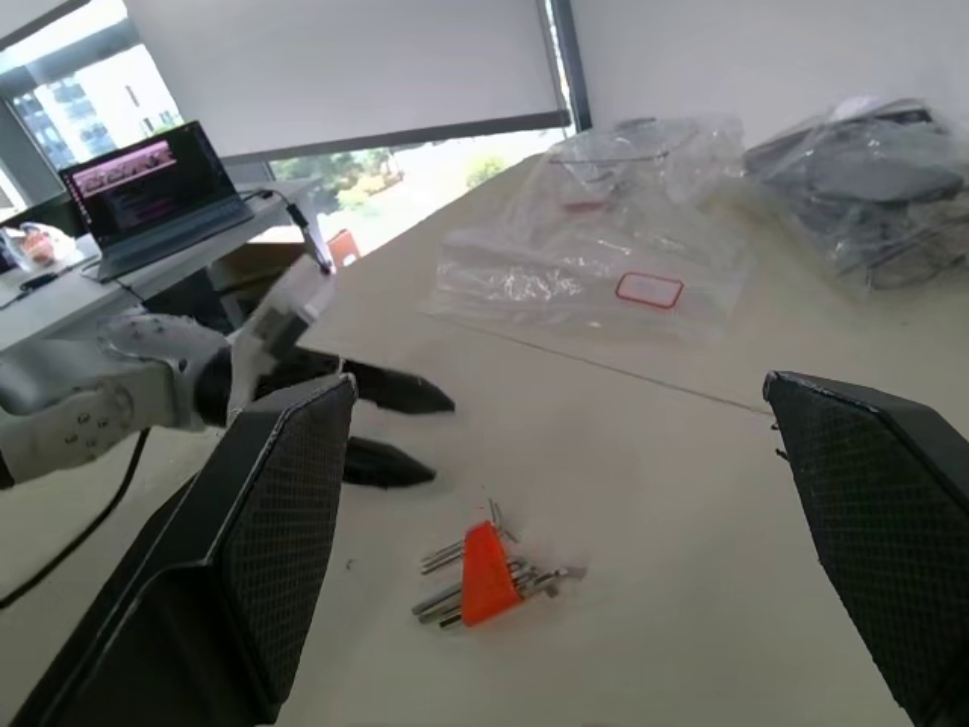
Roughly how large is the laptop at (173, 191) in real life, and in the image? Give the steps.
Actual span ≈ 27.4 cm
Edges: (86, 224), (226, 172)
Span in pixels = √((226 − 86)² + (224 − 172)²) = 149 px
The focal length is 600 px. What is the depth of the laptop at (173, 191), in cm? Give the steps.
Distance from the camera = focal length × actual span / span in pixels = 600 × 27.4 / 149 = 110.3 cm
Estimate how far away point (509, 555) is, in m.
0.305
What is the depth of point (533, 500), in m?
0.331
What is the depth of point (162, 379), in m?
0.340
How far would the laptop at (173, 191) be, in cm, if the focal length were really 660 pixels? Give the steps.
Distance from the camera = focal length × actual span / span in pixels = 660 × 27.4 / 149 = 121.4 cm
